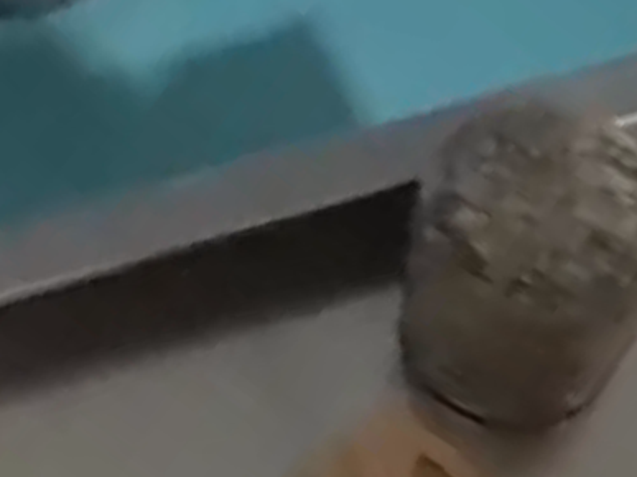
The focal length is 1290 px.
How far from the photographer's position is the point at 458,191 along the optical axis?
1.531 feet

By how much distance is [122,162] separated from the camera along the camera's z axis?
2.07 m

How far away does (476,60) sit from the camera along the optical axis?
2.10 m

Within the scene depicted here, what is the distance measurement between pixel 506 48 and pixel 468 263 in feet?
5.50

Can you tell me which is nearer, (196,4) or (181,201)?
(181,201)

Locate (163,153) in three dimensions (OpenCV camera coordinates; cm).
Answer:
(-24.5, -13.3, 207.1)

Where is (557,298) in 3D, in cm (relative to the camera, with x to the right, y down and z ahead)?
(8.4, 2.1, 44.7)

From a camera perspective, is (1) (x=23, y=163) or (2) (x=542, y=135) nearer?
(2) (x=542, y=135)

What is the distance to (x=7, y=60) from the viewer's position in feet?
6.14

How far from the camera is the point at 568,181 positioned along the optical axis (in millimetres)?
467

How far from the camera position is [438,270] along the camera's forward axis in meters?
0.47

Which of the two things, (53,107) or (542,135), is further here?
(53,107)

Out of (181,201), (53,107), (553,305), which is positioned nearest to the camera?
(553,305)

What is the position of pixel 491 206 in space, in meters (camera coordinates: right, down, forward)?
(0.062, -0.012, 0.464)

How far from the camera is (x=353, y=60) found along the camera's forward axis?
2065 millimetres

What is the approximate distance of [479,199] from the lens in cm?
46.6

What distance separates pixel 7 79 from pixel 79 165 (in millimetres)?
203

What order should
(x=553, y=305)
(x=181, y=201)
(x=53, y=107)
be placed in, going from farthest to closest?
(x=53, y=107) → (x=181, y=201) → (x=553, y=305)

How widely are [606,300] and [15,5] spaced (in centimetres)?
144.7

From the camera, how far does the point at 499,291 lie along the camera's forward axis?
1.466ft

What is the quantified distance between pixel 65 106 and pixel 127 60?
0.20 metres

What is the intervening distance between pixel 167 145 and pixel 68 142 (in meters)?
0.15

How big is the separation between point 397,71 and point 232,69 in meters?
0.28
